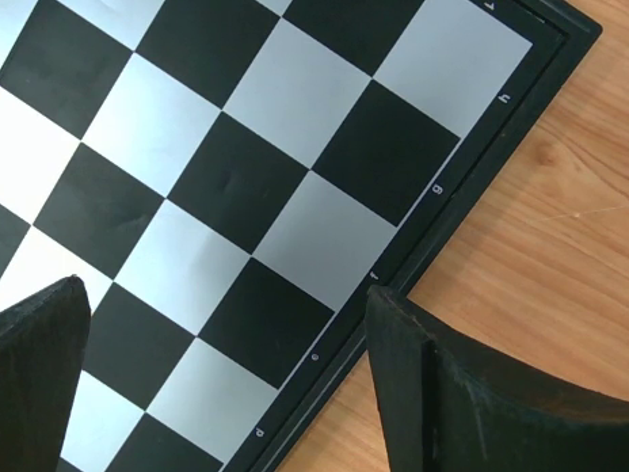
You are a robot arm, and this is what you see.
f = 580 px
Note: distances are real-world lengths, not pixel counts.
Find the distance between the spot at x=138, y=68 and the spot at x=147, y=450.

~13.8cm

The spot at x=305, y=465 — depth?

~23.0cm

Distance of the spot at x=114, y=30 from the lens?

~18.7cm

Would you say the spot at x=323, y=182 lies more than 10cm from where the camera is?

yes

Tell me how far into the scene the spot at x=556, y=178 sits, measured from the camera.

~21.7cm

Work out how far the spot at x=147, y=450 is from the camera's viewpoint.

~21.2cm

